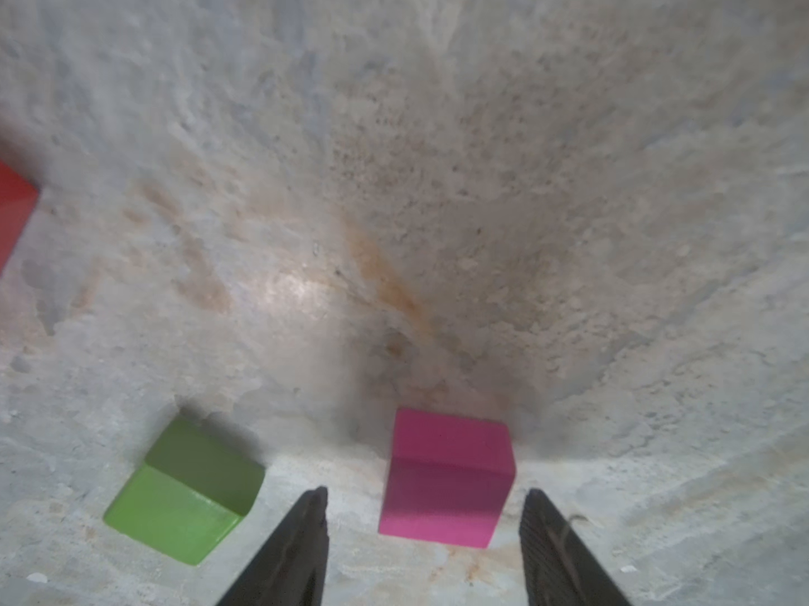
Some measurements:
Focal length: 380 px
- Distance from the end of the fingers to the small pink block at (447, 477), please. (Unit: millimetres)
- 9 mm
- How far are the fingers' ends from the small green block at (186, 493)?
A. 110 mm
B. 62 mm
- B
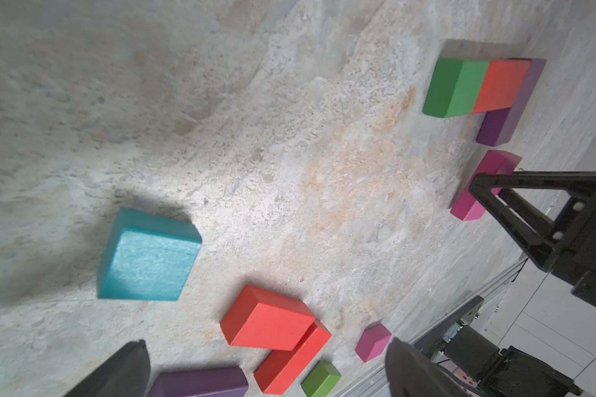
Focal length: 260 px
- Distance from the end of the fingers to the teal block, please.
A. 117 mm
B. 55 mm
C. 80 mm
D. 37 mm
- B
